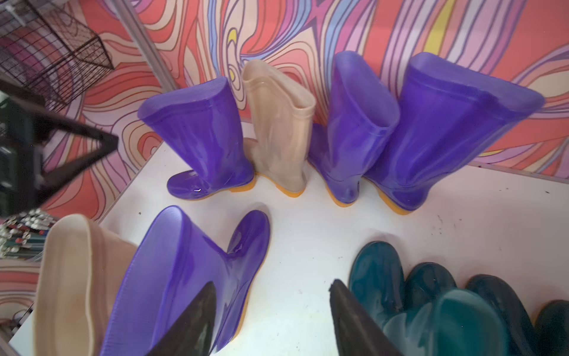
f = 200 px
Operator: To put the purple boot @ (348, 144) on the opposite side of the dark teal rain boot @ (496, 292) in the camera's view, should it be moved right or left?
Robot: right
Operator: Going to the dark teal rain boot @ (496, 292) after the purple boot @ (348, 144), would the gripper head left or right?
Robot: right
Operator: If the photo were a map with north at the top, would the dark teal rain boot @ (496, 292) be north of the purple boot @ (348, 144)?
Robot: no
